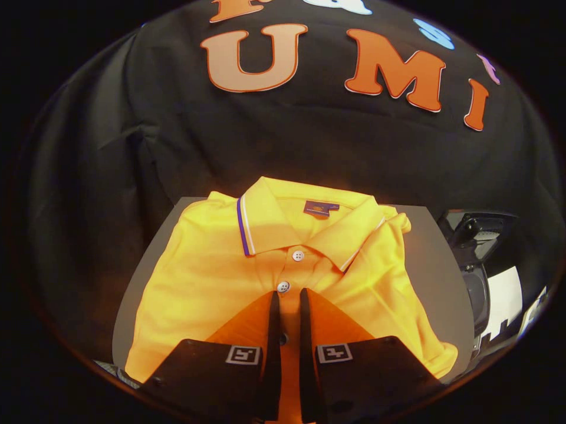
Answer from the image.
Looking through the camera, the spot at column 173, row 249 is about 20 cm away.
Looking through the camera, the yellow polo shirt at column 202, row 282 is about 17 cm away.
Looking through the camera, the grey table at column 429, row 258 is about 19 cm away.
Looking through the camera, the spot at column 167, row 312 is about 14 cm away.
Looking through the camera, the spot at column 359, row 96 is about 45 cm away.
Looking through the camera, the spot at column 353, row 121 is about 53 cm away.
